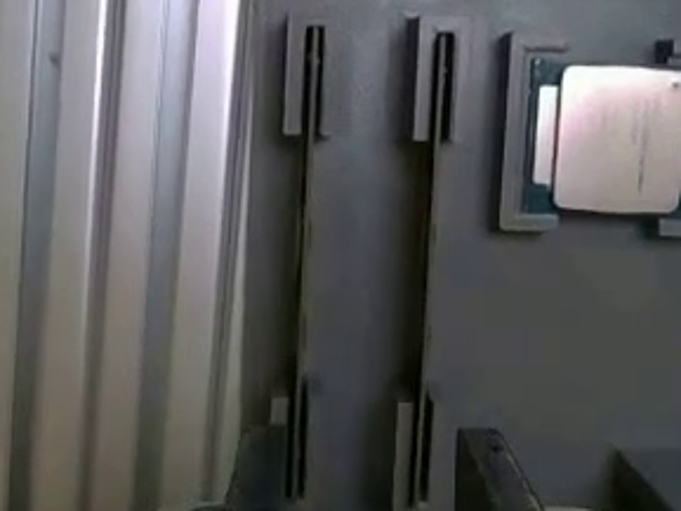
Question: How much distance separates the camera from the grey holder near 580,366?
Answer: 293 mm.

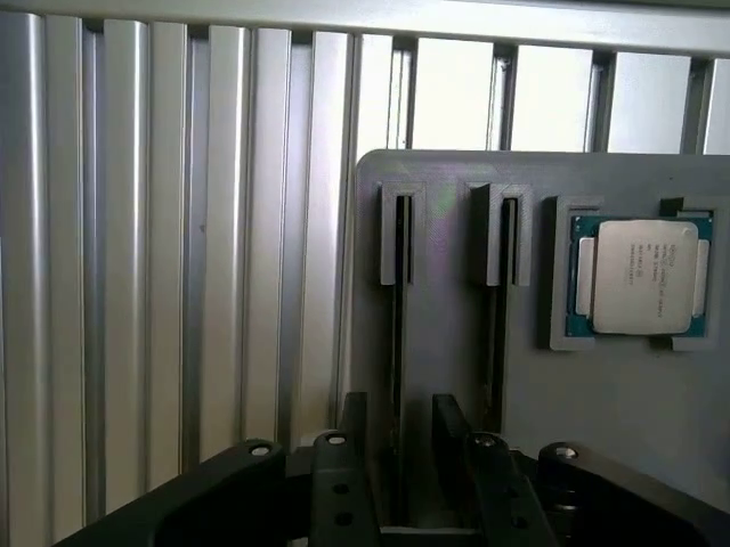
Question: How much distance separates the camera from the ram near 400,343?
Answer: 165 mm.

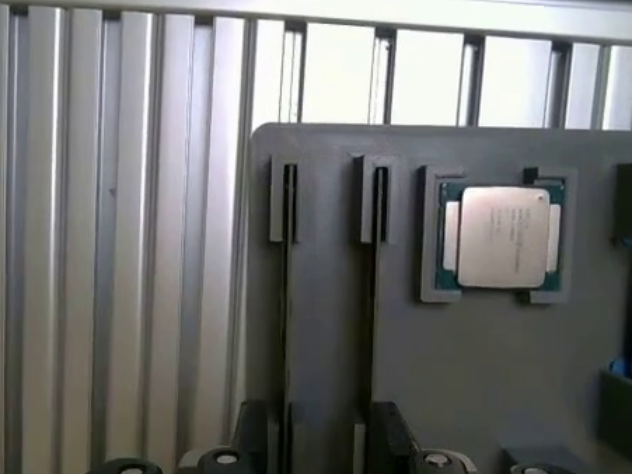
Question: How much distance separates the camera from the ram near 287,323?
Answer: 239 mm.

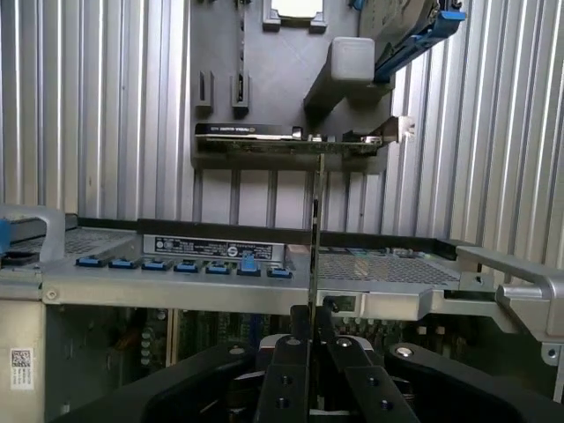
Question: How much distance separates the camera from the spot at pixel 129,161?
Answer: 358 mm.

